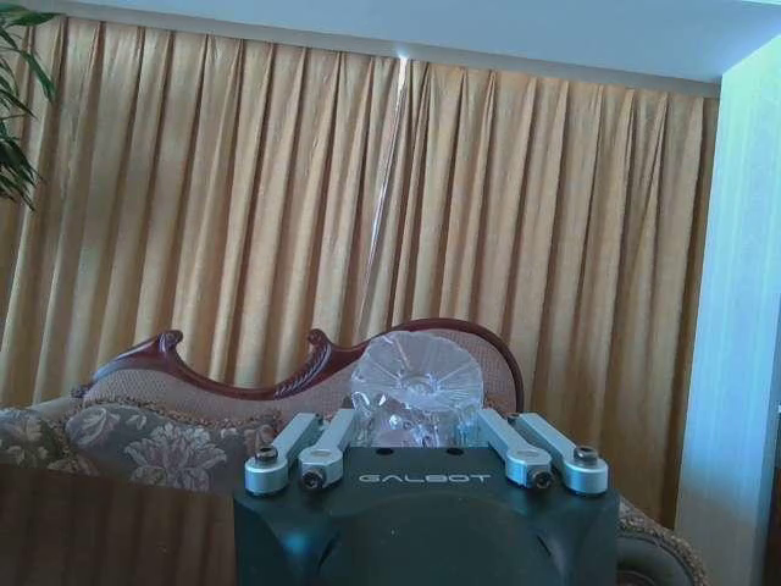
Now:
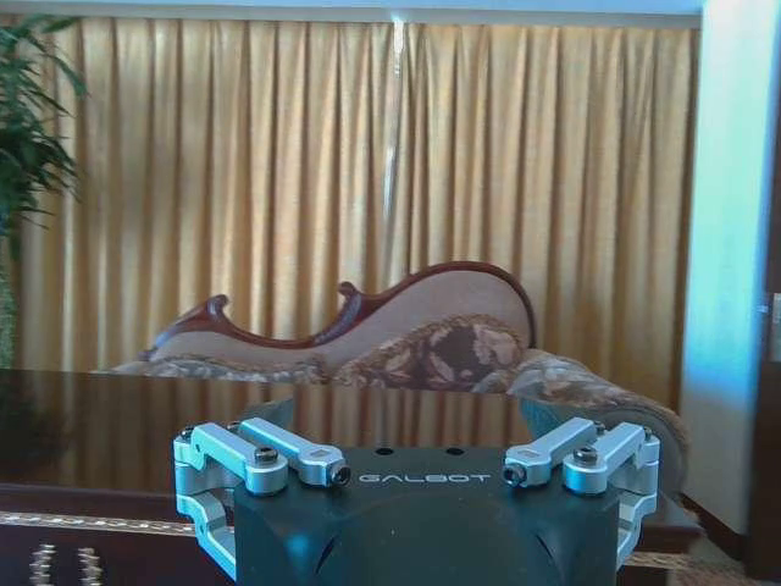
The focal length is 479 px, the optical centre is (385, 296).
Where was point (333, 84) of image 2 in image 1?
[328, 114]
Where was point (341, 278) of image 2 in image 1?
[314, 323]
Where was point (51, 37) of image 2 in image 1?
[27, 32]
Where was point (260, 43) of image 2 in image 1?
[256, 64]
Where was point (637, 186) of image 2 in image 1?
[640, 252]
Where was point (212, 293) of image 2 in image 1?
[172, 324]
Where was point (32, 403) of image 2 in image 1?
out of view
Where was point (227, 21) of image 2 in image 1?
[223, 38]
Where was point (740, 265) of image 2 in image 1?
[754, 354]
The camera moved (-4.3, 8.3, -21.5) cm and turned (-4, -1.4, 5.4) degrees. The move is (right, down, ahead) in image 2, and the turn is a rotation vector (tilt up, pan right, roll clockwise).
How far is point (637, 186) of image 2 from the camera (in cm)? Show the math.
Same point in image 1: (640, 252)
Lens distortion: small
With the camera's turn undone = (640, 252) rotated by (4, 1.4, -5.4) degrees = (651, 192)
Parallax in x = 651 − 637 = 14 px
Pixels from centre = 651 − 385 = 266 px
Depth = (focal length × move right − pixels from centre × move ahead) / parallax = (479 × (-4.3) − 266 × (-21.5)) / 14 = (-2059.7 − (-5719)) / 14 = 3659.3 / 14 = 261.4 cm
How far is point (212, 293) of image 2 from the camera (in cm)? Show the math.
Same point in image 1: (172, 324)
Lens distortion: small
With the camera's turn undone = (172, 324) rotated by (4, 1.4, -5.4) degrees = (188, 310)
Parallax in x = 188 − 212 = -24 px
Pixels from centre = 188 − 385 = -197 px
Depth = (focal length × move right − pixels from centre × move ahead) / parallax = (479 × (-4.3) − (-197) × (-21.5)) / (-24) = (-2059.7 − 4235.5) / (-24) = -6295.2 / (-24) = 262.3 cm
